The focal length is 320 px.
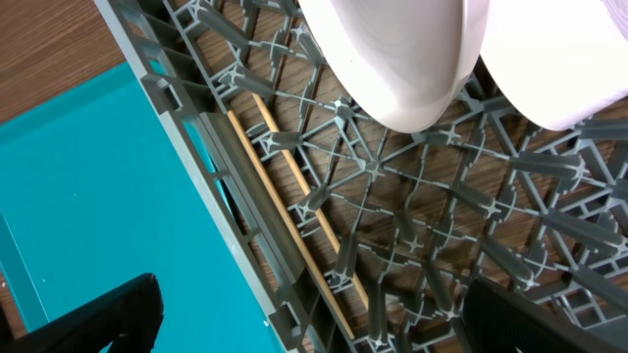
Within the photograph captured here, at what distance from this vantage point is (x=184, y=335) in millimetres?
361

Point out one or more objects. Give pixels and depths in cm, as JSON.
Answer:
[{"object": "chopsticks", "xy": [286, 217], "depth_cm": 29.8}, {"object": "white bowl", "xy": [393, 59], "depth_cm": 21.2}]

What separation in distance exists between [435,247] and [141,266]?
12.45 inches

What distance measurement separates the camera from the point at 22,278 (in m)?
0.39

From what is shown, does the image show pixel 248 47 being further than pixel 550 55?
Yes

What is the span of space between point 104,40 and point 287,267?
30.7 cm

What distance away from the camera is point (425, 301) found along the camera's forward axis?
296 mm

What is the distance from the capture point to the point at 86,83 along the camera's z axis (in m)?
0.33

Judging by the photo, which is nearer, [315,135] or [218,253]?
[315,135]

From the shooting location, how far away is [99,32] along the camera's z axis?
1.105 feet

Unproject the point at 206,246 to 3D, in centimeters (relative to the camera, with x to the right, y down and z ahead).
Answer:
(-11.2, 7.6, 34.1)

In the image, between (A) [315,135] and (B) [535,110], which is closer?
(B) [535,110]

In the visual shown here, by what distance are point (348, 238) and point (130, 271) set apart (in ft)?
0.84

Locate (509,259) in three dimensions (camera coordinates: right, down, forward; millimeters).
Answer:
(152, 64, 242)

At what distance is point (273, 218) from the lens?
0.29m

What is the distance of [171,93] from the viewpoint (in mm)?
251

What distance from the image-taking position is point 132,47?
0.22 metres

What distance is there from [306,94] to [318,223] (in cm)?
12.2
